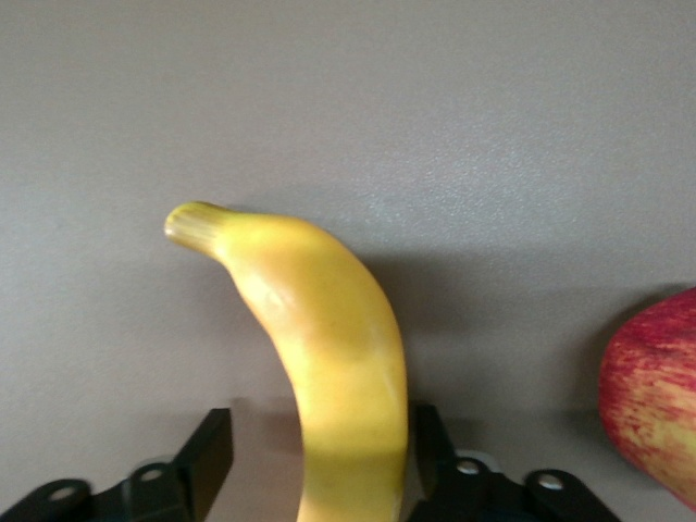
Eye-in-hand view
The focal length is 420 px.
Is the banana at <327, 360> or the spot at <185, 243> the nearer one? banana at <327, 360>
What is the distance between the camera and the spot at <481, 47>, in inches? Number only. 5.6
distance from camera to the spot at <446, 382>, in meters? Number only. 0.151
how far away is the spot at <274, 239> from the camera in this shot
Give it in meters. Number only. 0.125
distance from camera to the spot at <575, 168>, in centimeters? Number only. 14.1
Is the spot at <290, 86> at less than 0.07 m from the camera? no
